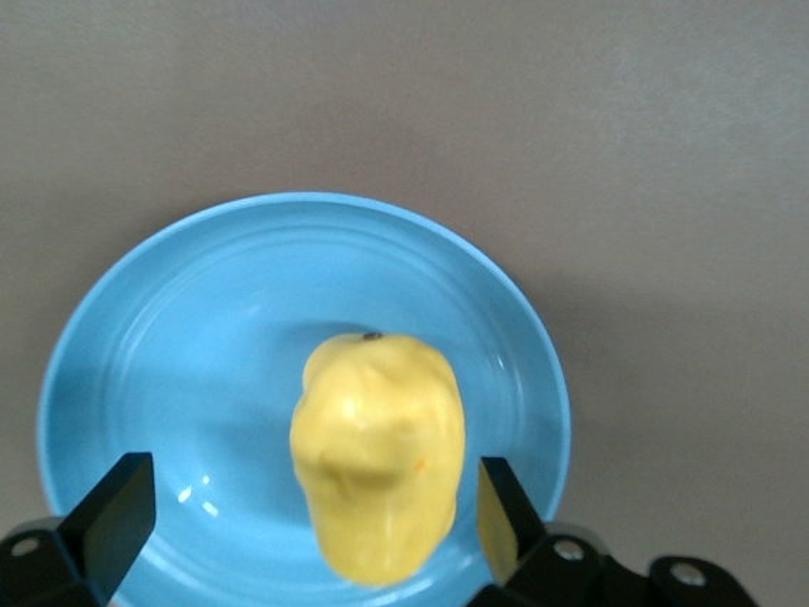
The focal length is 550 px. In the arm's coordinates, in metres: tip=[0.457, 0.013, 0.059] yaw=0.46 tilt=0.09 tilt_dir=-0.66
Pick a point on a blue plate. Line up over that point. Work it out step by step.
Blue plate: at (170, 354)
Going straight down, the gripper lands at: (321, 450)
Error right in the picture ≈ -0.058 m
Error up in the picture ≈ 0.018 m
Picture right, in the arm's axes = (cos(yaw), sin(yaw)) = (cos(0.46), sin(0.46)) = (0.896, 0.444)
Picture up, in the arm's axes = (-sin(yaw), cos(yaw)) = (-0.444, 0.896)
Move = error right × picture right + error up × picture up = -0.058 × (0.896, 0.444) + 0.018 × (-0.444, 0.896) = (-0.060, -0.010) m
Target = tip + move = (0.457, 0.013) + (-0.060, -0.010) = (0.397, 0.003) m
Length of the move = √((-0.060)² + (-0.010)²) = 0.061 m
Lined up already (within 0.02 m)? 0.061 ≥ 0.02, so no
